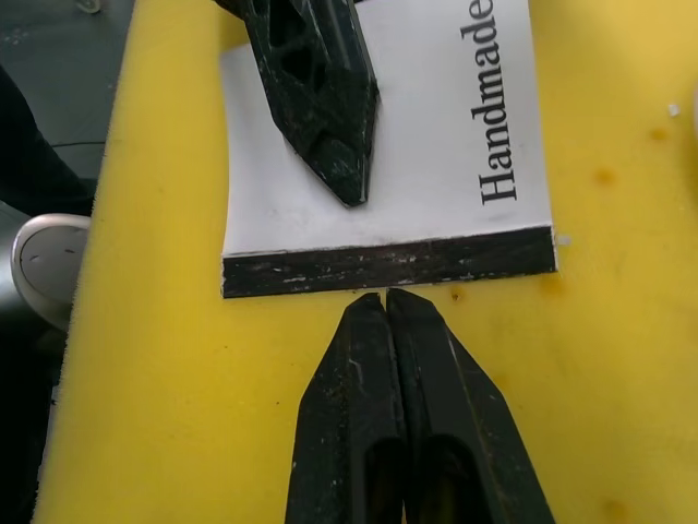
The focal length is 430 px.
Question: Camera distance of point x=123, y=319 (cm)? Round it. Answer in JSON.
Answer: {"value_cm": 11}

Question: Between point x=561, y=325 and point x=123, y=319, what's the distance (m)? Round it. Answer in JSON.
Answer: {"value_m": 0.11}

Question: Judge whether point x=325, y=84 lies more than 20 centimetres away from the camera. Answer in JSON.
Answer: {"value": false}

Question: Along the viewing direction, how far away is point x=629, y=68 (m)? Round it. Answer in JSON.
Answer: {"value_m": 0.13}

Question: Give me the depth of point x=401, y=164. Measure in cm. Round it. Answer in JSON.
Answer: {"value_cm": 11}

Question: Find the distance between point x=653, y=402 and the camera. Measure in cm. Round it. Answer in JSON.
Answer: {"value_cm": 9}

